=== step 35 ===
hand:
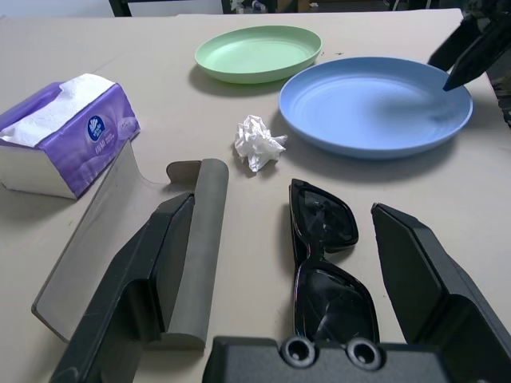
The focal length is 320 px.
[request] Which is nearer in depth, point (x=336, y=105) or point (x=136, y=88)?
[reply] point (x=336, y=105)
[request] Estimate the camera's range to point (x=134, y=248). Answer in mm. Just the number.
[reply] 88
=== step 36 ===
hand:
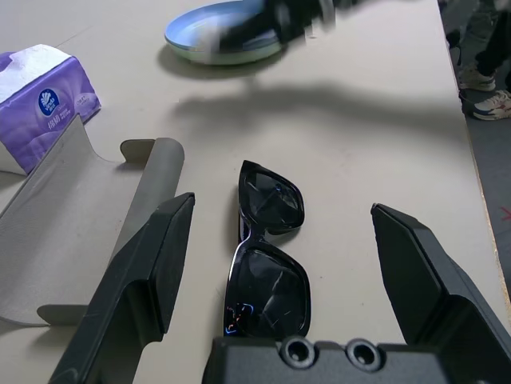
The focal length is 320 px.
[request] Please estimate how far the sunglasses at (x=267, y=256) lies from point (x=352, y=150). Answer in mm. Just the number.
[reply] 154
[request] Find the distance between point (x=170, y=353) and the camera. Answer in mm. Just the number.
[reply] 185
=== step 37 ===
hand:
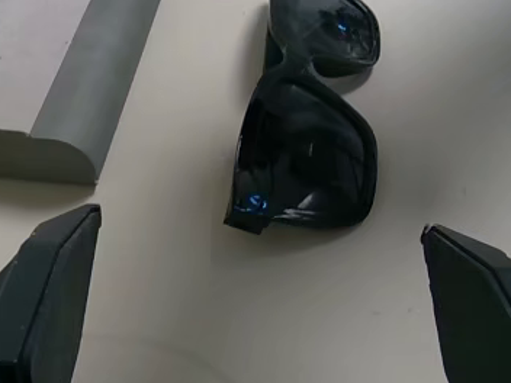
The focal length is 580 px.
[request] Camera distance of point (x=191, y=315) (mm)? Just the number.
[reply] 190
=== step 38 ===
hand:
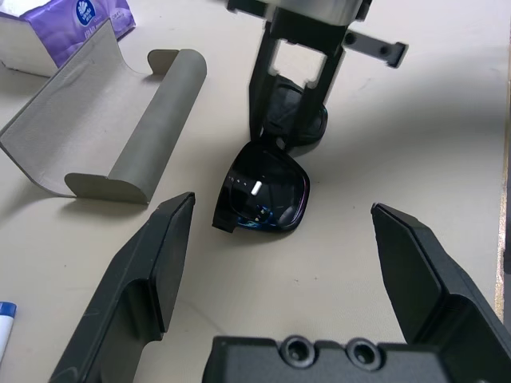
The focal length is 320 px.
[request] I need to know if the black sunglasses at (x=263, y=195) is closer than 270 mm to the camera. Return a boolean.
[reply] true
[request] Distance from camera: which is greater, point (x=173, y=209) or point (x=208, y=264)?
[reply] point (x=208, y=264)
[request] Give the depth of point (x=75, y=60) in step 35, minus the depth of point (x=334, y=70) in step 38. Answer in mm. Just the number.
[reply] 364
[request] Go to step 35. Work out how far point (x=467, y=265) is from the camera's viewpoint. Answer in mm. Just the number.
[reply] 218
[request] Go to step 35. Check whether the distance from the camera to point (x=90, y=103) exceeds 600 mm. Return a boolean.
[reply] false
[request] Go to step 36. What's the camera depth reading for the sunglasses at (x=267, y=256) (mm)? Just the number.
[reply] 206
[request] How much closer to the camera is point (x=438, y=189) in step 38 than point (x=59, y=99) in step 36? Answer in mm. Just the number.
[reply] 98
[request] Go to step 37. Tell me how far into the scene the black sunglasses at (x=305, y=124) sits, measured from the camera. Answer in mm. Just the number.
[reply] 220
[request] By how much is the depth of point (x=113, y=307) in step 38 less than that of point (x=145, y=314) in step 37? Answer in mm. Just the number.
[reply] 120
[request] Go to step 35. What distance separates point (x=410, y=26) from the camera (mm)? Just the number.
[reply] 551
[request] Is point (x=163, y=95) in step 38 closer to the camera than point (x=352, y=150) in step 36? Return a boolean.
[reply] true
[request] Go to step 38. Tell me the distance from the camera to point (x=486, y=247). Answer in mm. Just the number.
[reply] 182
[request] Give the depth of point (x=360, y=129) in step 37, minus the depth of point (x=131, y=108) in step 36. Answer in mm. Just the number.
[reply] -143
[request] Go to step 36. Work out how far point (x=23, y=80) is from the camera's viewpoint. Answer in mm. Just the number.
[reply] 281
